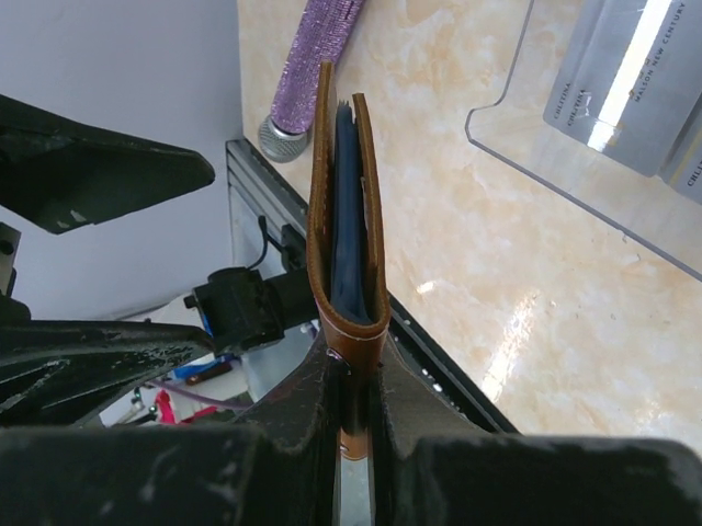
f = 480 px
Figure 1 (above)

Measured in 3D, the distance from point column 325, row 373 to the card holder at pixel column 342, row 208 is 3.5 cm.
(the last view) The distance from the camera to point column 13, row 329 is 11.9 cm.
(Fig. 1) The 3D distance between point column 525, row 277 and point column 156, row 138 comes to 56.6 cm.
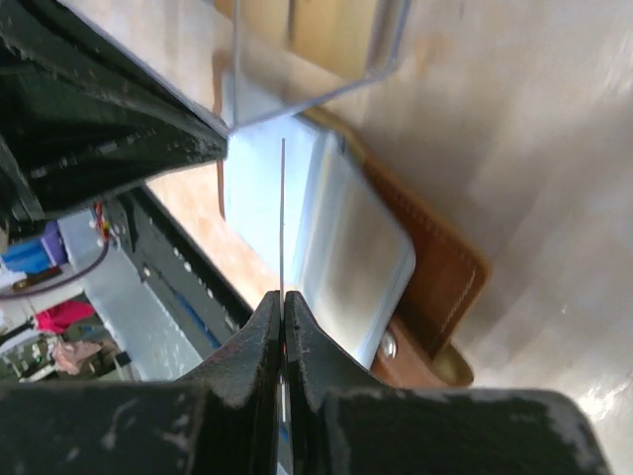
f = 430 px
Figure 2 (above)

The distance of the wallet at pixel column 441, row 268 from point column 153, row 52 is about 21.8 cm.
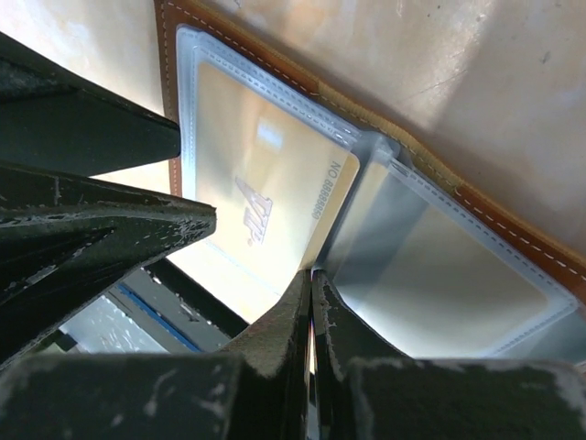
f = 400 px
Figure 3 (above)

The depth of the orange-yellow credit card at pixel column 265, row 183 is 13.1 cm.
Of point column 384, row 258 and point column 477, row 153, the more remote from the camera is point column 384, row 258.
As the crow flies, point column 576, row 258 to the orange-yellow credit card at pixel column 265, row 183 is 9.0 cm.
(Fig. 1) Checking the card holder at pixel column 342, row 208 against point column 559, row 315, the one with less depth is the card holder at pixel column 342, row 208.
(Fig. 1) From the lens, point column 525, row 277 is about 30.1 cm away.
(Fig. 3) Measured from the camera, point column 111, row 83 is 17.2 cm away.
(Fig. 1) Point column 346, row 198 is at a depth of 10.2 cm.
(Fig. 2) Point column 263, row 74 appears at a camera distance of 18.6 cm.
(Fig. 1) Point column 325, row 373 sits 10.0 cm from the camera.
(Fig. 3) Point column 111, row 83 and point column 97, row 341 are 51.2 cm apart.
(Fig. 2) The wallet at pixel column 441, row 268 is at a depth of 14.1 cm.
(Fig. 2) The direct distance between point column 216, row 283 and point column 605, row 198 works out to 28.2 cm.
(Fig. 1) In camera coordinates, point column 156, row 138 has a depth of 67.5 cm.
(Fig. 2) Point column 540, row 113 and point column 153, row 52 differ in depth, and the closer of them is point column 540, row 113.
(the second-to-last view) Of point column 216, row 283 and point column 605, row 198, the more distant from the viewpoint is point column 216, row 283.
